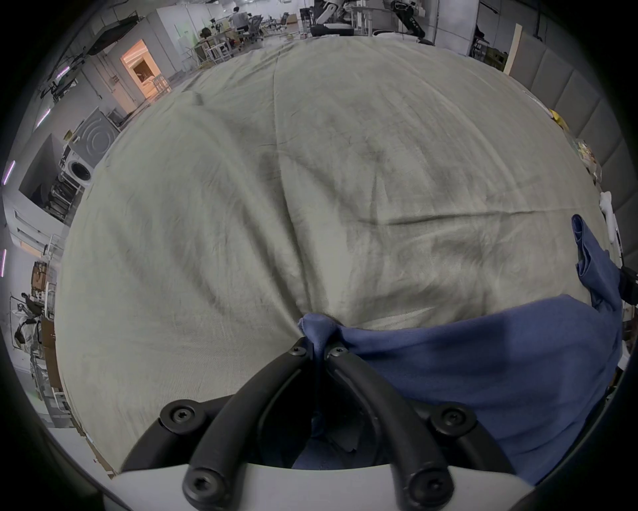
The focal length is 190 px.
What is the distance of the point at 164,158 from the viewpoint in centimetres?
16.6

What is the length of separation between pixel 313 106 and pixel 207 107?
0.609 ft

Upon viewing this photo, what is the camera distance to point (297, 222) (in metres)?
0.110

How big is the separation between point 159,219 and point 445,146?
10.37 inches

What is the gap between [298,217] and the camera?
0.111 m

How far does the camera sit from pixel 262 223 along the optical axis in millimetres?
112

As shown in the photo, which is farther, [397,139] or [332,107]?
[332,107]

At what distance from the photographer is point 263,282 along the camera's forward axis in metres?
0.102

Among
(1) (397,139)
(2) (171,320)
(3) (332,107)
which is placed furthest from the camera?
(3) (332,107)

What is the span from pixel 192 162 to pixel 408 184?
196 millimetres

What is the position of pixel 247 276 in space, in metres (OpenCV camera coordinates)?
(-0.041, 0.012, 0.103)

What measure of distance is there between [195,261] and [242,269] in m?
0.040

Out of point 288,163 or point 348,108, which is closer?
point 288,163

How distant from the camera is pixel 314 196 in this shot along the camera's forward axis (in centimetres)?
11.4

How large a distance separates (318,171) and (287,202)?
3.1 centimetres

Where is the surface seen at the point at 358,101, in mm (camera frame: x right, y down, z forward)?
(41, -160, 150)

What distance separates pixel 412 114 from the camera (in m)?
0.138

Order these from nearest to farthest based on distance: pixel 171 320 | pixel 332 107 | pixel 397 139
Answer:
pixel 171 320
pixel 397 139
pixel 332 107

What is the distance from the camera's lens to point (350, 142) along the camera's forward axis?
0.422ft

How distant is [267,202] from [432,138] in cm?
14.9

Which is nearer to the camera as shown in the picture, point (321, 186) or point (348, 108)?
point (321, 186)

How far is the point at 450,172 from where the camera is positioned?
0.368 feet

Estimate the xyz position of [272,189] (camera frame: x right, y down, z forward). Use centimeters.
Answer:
(-3.1, -4.5, 11.9)
